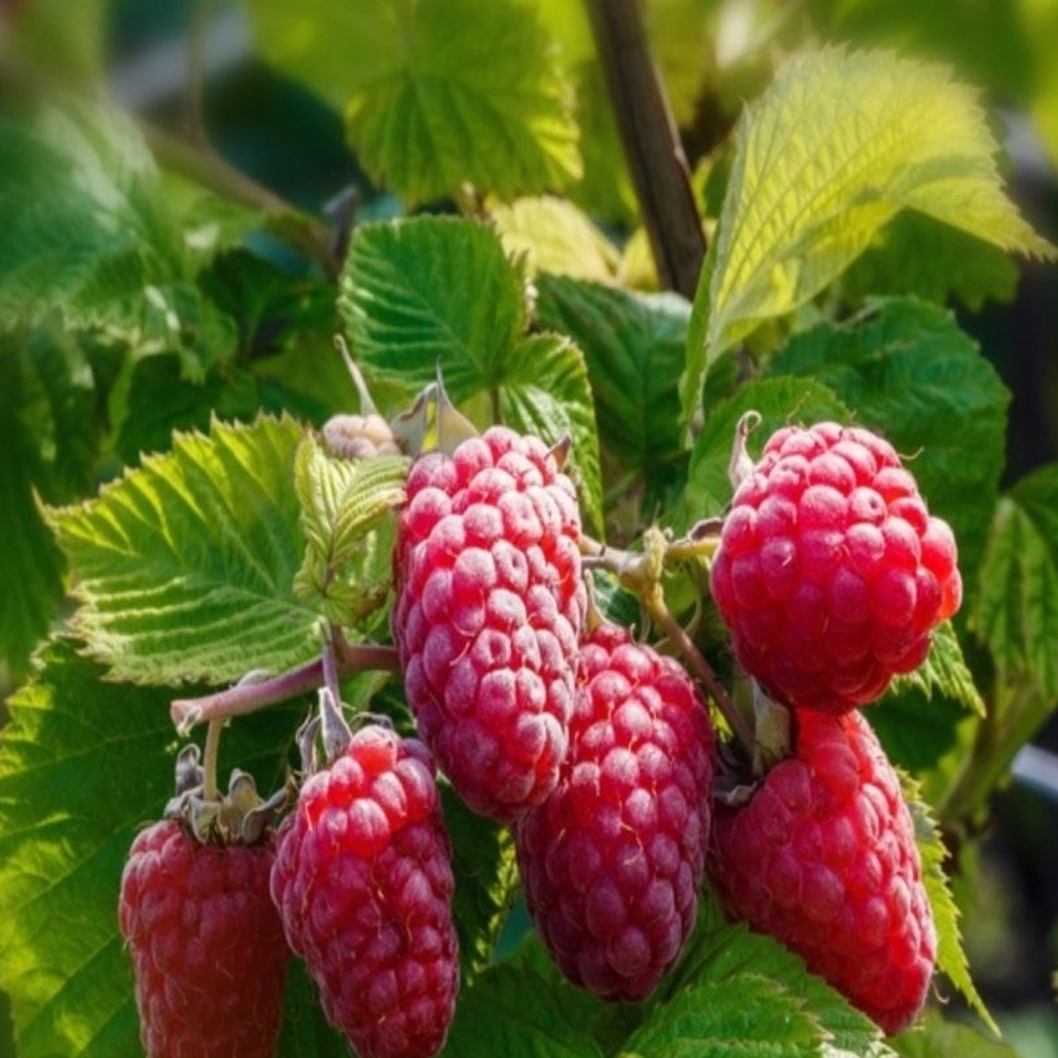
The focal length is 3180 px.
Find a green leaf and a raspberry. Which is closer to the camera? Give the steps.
Green leaf: pixel (841, 187), depth ≈ 30.3 cm
Raspberry: pixel (490, 615), depth ≈ 25.8 cm
Compare the depths: 25.8 < 30.3
Closer to the camera: raspberry
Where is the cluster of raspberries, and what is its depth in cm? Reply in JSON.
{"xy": [568, 774], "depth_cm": 26.6}
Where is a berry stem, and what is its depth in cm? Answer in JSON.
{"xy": [281, 685], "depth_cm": 27.2}
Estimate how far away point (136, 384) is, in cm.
35.4
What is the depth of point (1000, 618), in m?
0.353
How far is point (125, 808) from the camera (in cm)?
30.0
